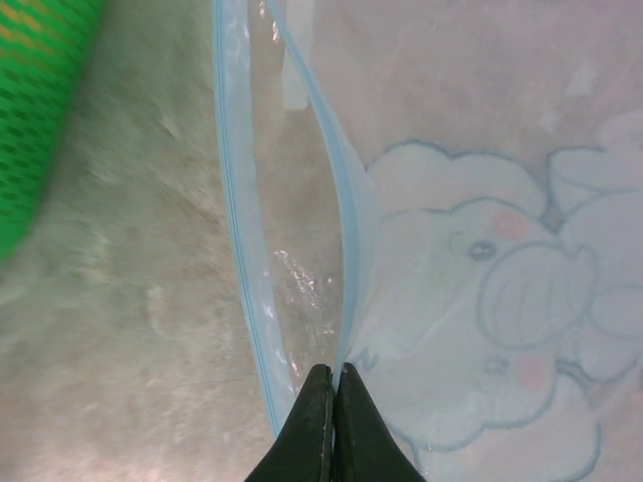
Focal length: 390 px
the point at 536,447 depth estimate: 0.198 metres
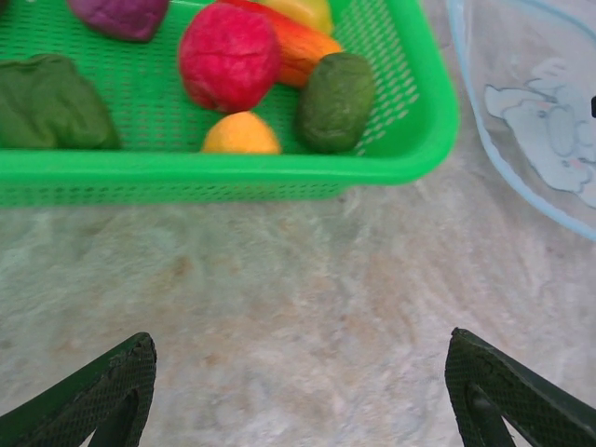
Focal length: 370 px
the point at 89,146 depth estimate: 0.196 metres
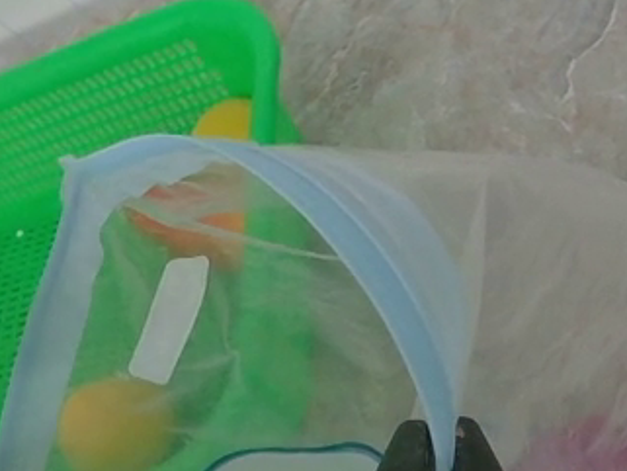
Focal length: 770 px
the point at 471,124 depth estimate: 0.417 metres
